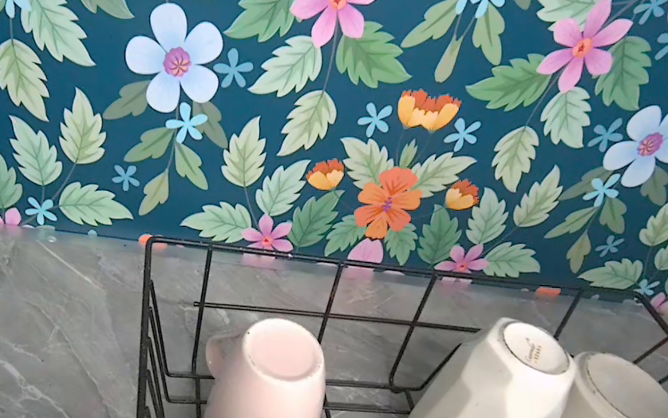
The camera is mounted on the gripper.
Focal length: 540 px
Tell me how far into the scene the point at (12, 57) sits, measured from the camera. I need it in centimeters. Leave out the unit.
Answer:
45.7
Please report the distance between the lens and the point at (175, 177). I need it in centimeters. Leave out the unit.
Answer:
55.2
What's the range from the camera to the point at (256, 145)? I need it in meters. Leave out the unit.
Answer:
0.556
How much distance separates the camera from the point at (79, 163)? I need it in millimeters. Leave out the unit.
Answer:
519
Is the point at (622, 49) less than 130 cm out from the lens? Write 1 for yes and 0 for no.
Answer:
1
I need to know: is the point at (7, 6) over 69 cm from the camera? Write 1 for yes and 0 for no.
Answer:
0
